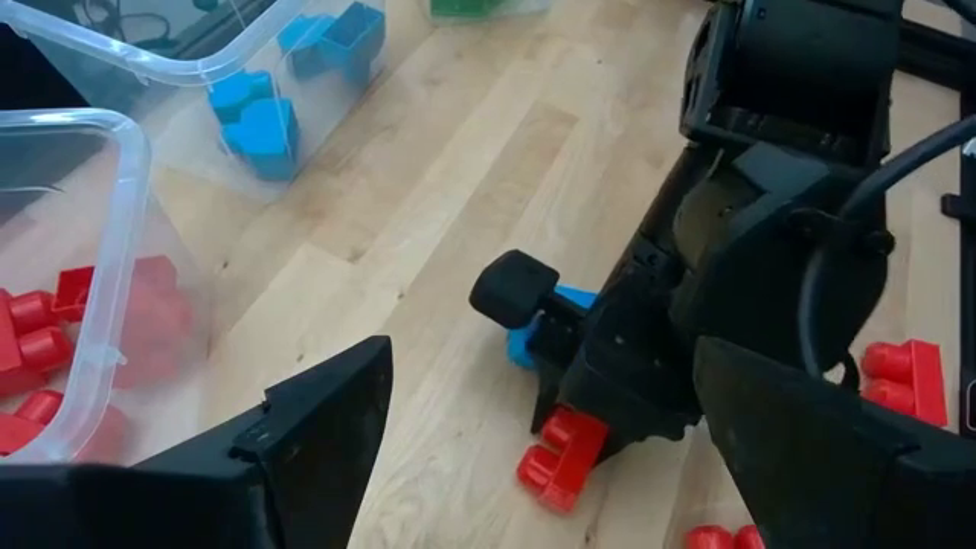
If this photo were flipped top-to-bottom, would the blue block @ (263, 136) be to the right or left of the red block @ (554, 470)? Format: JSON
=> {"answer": "left"}
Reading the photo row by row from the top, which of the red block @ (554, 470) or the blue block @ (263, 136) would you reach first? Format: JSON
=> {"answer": "the blue block"}
